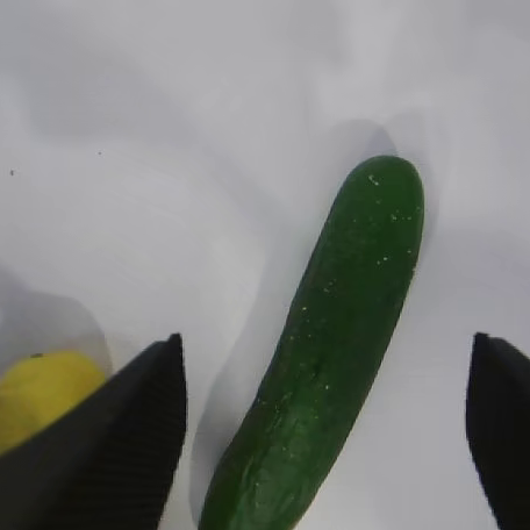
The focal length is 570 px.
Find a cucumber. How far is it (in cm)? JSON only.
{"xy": [285, 448], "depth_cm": 21.2}
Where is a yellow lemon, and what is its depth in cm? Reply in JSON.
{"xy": [44, 386], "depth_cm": 21.5}
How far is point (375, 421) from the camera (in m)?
0.251
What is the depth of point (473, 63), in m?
0.263
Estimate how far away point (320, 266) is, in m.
0.228
